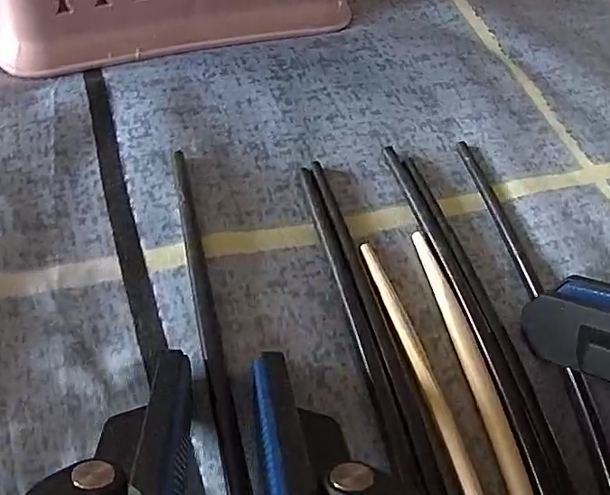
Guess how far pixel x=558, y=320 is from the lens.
The camera is 0.138 meters from pixel x=558, y=320.
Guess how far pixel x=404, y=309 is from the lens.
The camera is 0.149 meters from pixel x=404, y=309.
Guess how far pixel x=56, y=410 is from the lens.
The camera is 0.114 meters from pixel x=56, y=410.
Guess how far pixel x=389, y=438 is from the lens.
The camera is 0.126 meters from pixel x=389, y=438.
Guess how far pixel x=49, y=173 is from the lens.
The camera is 0.149 meters from pixel x=49, y=173.
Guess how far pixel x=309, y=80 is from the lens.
The camera is 0.194 meters from pixel x=309, y=80.
